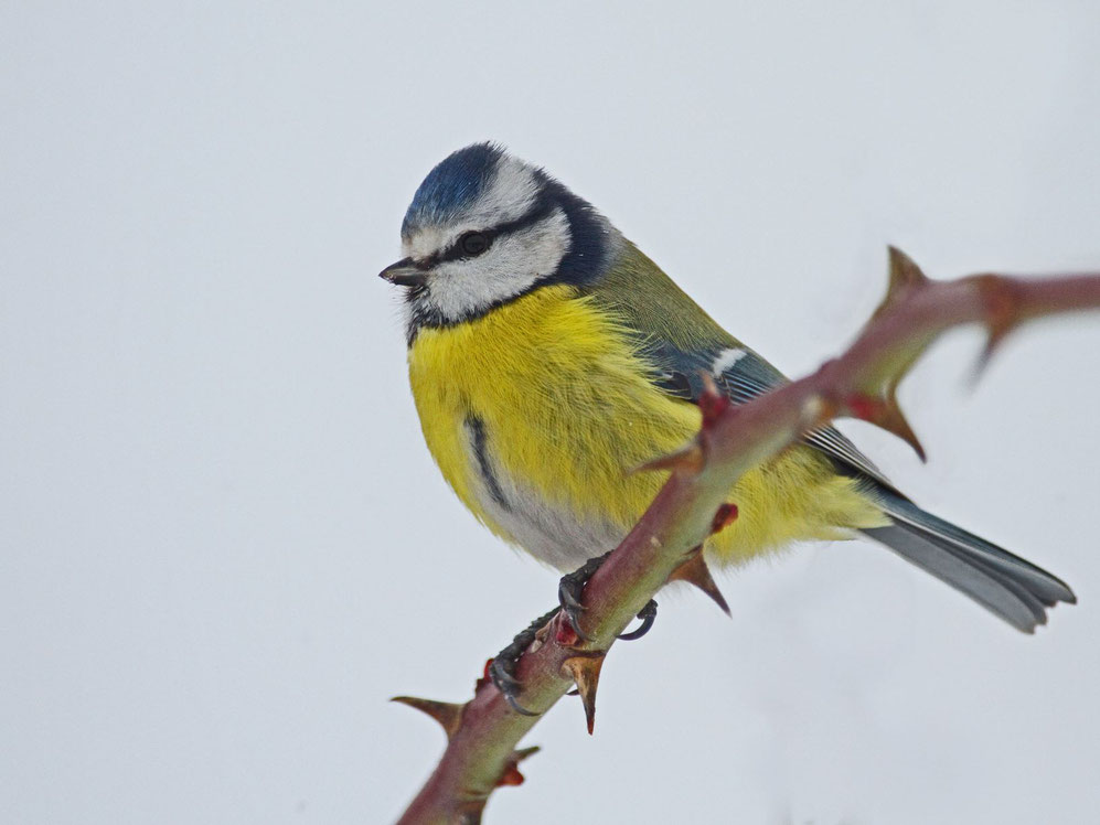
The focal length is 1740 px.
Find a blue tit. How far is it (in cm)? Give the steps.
Pixel: (618, 392)
Endpoints: (403, 259), (1032, 629)
Apparent size = sqrt((1032 - 403)**2 + (629 - 259)**2) = 730 px
Real size ~ 10.8 cm
Depth = focal length * real size / apparent size = 1740 * 10.8 / 730 = 25.7 cm
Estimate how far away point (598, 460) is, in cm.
24.0
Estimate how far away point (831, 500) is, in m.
0.266
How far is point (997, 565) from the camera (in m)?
0.259
